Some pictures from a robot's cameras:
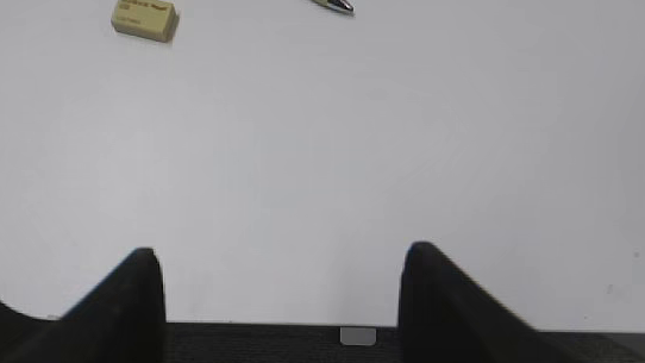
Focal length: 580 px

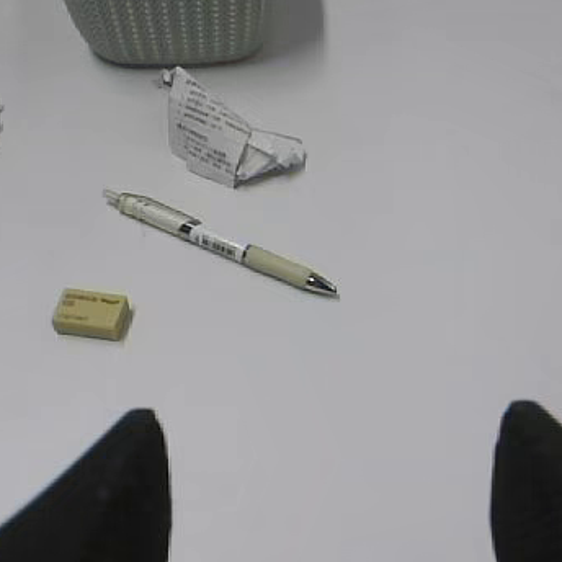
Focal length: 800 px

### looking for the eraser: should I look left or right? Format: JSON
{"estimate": "left"}

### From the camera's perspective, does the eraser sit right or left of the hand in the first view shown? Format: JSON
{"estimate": "left"}

